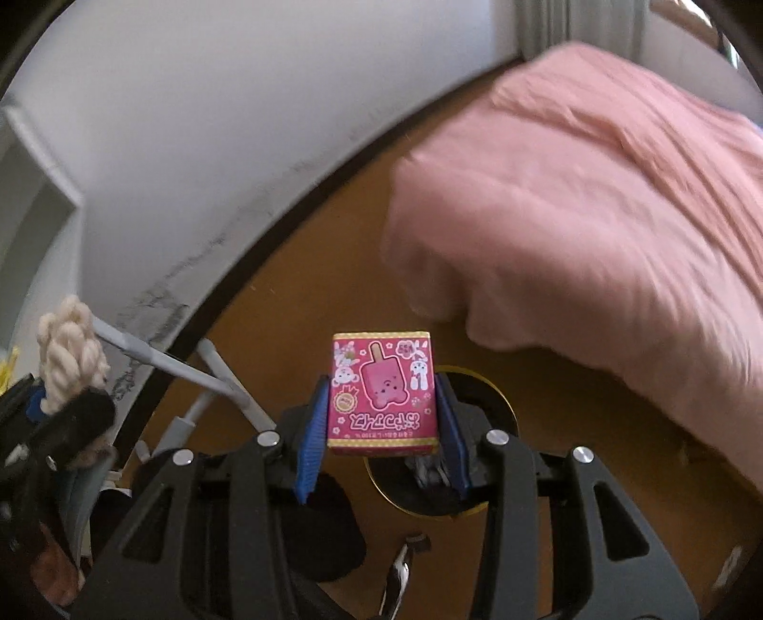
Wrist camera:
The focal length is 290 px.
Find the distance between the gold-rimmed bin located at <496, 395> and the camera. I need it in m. about 0.418 metres
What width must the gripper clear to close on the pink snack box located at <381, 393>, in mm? about 39 millimetres
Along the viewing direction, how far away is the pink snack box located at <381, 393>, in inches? about 4.1 inches
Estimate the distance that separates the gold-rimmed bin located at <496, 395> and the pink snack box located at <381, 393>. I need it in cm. about 37.3 centimetres
